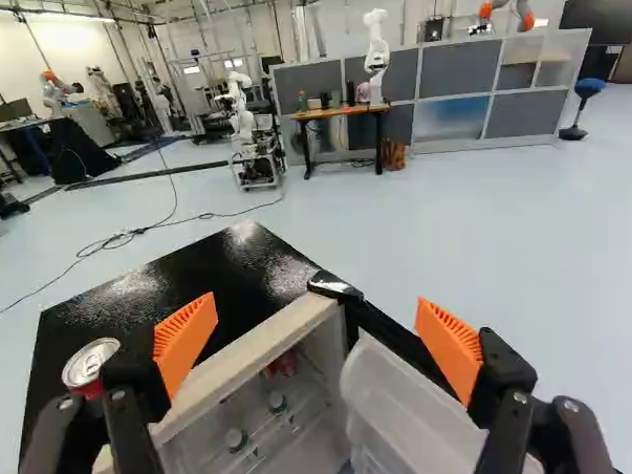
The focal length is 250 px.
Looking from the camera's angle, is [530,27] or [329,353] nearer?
[329,353]

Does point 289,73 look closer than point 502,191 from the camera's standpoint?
No

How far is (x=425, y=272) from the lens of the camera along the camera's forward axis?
156.5cm

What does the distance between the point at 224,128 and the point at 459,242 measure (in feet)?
17.196

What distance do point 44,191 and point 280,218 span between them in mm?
4544

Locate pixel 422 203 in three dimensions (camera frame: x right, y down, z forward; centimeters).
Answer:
(99.4, -29.9, 230.9)

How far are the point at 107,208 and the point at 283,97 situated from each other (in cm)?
258.4

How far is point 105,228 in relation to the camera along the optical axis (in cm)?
265.0

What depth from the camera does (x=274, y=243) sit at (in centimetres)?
57.6

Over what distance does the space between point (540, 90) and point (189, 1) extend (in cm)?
766.7

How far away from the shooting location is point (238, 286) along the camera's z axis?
47.4cm

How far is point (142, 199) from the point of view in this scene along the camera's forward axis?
10.590 ft

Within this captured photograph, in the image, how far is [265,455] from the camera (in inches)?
27.39

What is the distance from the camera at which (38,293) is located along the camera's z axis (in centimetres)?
183.7

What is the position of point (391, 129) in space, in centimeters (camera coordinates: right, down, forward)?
(99.8, -139.9, 331.7)

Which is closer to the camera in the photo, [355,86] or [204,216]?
[204,216]

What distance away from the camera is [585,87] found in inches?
114.67
